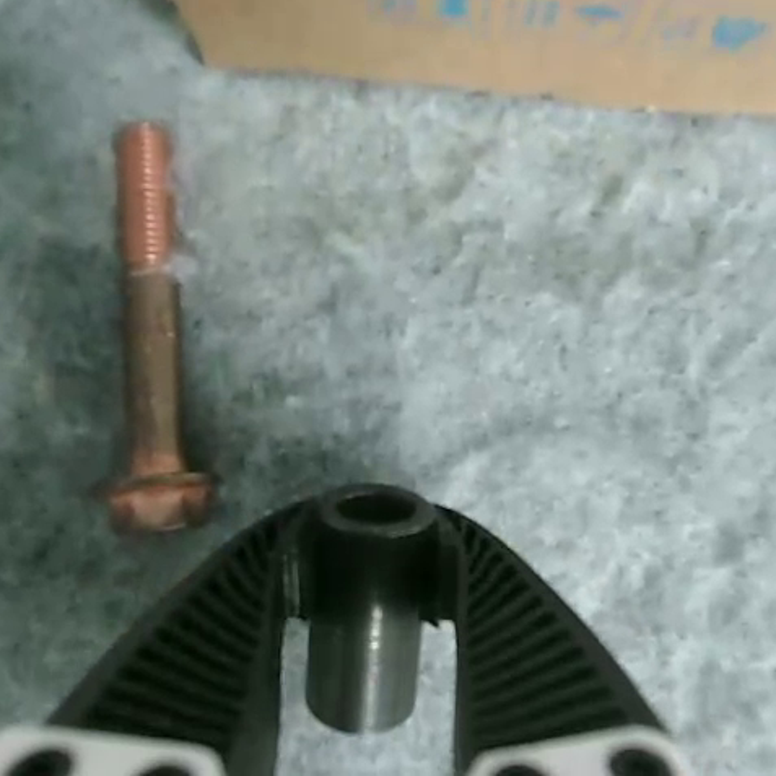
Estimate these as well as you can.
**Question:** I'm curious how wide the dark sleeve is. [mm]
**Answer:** 20 mm

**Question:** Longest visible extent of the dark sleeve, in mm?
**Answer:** 36 mm

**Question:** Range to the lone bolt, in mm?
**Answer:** 129 mm

